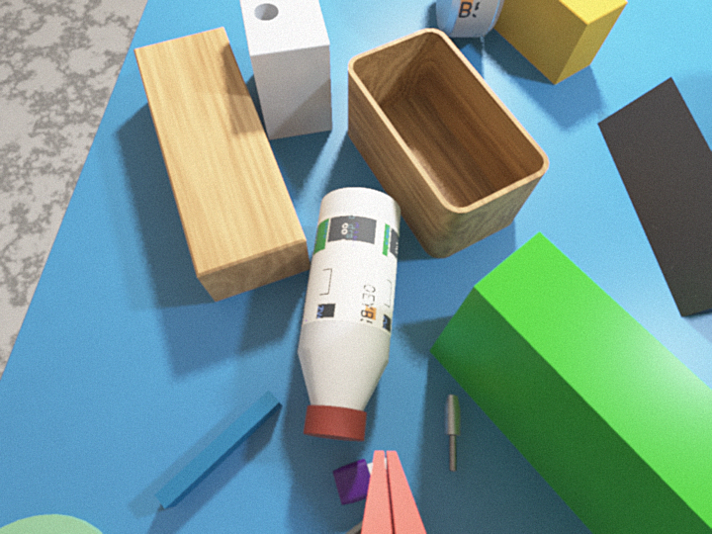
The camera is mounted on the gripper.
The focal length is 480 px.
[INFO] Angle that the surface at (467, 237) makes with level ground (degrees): 90°
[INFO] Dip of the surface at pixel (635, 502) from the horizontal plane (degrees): 90°
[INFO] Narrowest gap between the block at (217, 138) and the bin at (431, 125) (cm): 6 centimetres
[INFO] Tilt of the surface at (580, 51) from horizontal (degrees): 90°
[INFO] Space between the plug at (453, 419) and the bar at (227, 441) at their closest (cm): 9 centimetres
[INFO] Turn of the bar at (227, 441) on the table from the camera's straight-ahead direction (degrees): 43°
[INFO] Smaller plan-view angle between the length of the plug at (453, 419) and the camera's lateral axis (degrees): 86°
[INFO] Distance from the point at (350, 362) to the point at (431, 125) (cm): 19 centimetres
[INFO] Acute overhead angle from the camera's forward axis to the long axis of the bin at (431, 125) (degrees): 32°
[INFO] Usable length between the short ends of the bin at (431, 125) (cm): 12 centimetres
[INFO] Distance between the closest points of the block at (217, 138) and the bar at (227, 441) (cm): 6 centimetres
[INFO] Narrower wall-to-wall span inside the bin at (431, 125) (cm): 6 centimetres
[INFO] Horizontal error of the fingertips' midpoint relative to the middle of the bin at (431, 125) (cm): 19 centimetres
